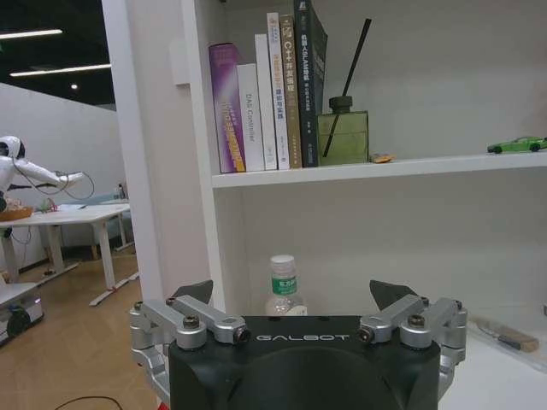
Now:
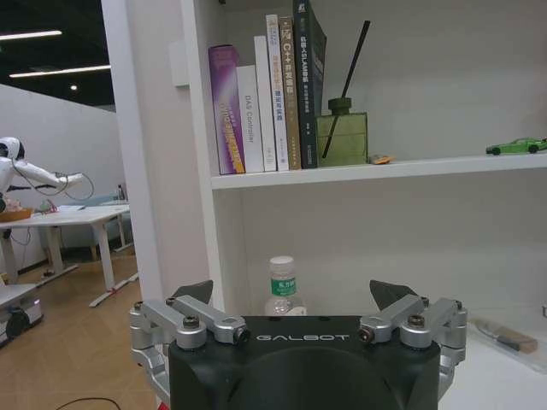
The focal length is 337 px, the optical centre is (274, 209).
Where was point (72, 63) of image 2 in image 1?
[72, 62]
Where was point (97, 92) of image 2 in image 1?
[98, 91]
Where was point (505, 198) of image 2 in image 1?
[506, 197]
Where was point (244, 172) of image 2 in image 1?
[244, 170]
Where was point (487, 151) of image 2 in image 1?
[488, 150]
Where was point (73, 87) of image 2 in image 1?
[74, 86]
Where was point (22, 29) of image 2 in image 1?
[22, 28]
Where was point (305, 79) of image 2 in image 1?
[306, 78]
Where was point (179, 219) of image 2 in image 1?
[180, 218]
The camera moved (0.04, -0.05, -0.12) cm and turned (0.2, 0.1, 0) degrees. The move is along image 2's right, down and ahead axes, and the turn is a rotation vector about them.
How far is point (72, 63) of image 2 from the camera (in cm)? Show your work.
In image 1: (72, 62)
Lens distortion: small
With the camera's turn undone = (72, 62) rotated by (-0.2, -0.1, 0) degrees = (72, 63)
Disparity in x = 72 - 72 = 0 px, too small to triangulate
Depth by eye ≈ 531.5 cm
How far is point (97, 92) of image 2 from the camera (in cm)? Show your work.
In image 1: (98, 91)
Lens distortion: small
With the camera's turn undone = (98, 91) rotated by (-0.2, -0.1, 0) degrees = (97, 92)
Disparity in x = 97 - 97 = 0 px, too small to triangulate
Depth by eye ≈ 536.3 cm
